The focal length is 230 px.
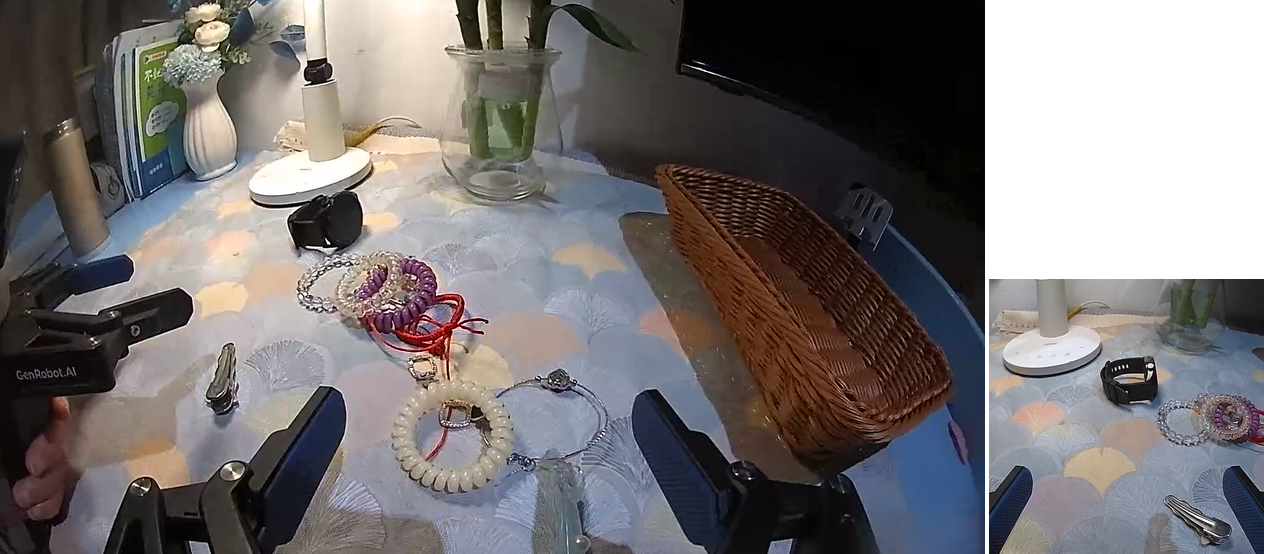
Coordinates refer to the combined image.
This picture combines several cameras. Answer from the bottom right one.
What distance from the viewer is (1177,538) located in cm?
13.9

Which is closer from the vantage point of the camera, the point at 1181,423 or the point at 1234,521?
the point at 1234,521

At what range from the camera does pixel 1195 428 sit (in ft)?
0.73

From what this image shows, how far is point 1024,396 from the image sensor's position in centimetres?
25.0

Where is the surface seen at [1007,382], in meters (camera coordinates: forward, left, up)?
(0.272, 0.160, 0.043)

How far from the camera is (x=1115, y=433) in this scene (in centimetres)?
21.5

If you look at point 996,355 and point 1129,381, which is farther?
point 996,355

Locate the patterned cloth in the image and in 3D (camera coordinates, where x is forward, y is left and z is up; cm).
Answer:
[1097,444], at (20.3, 2.6, -2.6)

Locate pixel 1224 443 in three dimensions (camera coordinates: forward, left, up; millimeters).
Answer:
(208, -97, -28)

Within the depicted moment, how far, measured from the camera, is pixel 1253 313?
0.46 metres

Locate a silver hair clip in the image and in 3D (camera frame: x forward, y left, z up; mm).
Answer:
(1199, 520), at (144, -51, -75)

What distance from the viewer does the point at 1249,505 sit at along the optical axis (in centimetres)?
8.0

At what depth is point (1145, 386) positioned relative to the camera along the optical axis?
23.1 centimetres

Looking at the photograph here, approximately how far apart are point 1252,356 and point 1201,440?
0.26m

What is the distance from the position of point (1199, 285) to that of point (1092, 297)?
0.22 meters

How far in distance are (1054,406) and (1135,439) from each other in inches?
3.80

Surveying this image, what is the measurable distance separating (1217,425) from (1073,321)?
1.115 ft

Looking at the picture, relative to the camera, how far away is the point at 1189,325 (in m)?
0.35

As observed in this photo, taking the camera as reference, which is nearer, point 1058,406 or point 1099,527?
point 1099,527
